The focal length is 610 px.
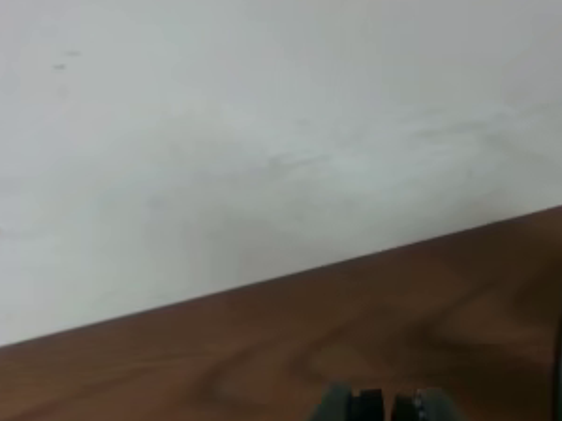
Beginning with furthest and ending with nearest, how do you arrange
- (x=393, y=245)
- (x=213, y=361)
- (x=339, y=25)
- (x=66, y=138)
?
(x=393, y=245) > (x=213, y=361) > (x=66, y=138) > (x=339, y=25)

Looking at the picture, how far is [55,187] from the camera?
1.635 ft

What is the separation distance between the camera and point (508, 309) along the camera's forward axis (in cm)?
54.1

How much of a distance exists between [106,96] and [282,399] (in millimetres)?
283

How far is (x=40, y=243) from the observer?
540mm

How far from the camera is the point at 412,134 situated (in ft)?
1.661

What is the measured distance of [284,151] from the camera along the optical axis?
50.0 centimetres

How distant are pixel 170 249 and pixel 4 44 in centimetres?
22.2

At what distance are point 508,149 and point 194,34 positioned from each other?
293mm

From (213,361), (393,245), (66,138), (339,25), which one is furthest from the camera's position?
(393,245)

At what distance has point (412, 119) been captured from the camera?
49.4cm

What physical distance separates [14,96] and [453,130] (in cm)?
33.0

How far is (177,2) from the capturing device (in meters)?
0.400

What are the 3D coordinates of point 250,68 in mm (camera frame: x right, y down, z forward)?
(-20, -100, 440)

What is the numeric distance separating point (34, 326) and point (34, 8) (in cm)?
33.2

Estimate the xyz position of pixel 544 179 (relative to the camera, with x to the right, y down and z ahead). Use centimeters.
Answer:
(26.0, -3.1, 57.1)

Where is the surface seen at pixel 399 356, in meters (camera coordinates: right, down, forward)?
(0.106, 0.130, 0.535)

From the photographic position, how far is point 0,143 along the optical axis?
1.520 ft

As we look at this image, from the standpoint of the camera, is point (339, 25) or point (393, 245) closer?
point (339, 25)

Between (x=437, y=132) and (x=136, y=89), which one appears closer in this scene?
(x=136, y=89)

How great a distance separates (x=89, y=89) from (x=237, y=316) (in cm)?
26.0

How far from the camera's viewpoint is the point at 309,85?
0.456m

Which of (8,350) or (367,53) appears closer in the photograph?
(367,53)
